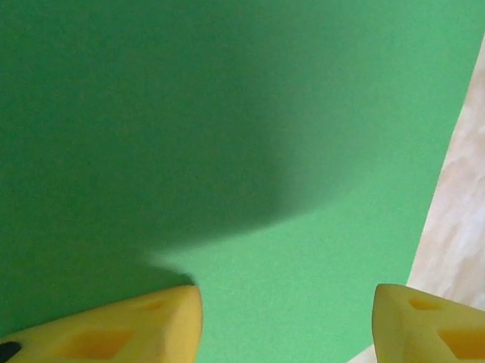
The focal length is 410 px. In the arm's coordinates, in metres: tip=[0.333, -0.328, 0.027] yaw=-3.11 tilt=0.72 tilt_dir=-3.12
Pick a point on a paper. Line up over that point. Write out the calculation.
Paper: pixel (214, 57)
Where the gripper would land: (253, 276)
Gap right in the image ≈ -0.007 m
Gap up in the image ≈ 0.055 m
Image right, in the arm's axes = (cos(yaw), sin(yaw)) = (cos(-3.11), sin(-3.11)) = (-1.000, -0.032)
Image up, in the arm's axes = (-sin(yaw), cos(yaw)) = (0.032, -1.000)
Move = gap right × image right + gap up × image up = -0.007 × (-1.000, -0.032) + 0.055 × (0.032, -1.000) = (0.009, -0.055) m
New position = tip + move = (0.333, -0.328) + (0.009, -0.055) = (0.342, -0.383) m
Distance to move = √(0.009² + (-0.055)²) = 0.056 m
Lined up before the move (within 0.02 m)? 0.056 ≥ 0.02, so no
